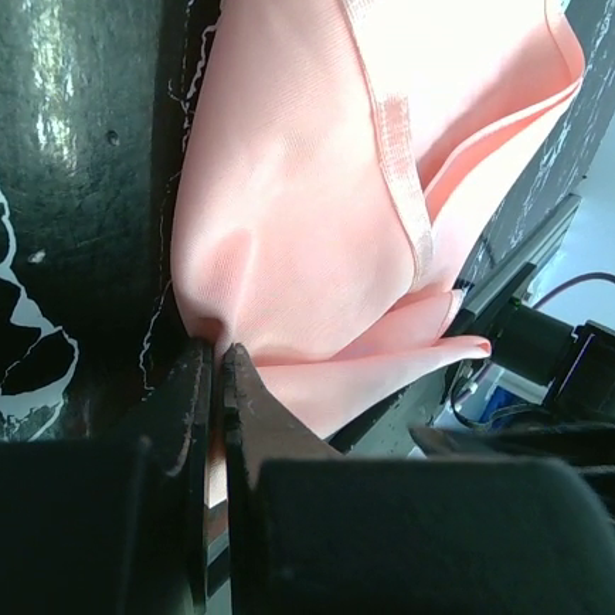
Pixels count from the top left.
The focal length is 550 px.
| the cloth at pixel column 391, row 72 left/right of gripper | right |
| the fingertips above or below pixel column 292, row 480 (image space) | above |
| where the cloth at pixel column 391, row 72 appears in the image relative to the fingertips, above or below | above |
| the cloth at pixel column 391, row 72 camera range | 0.152 m |
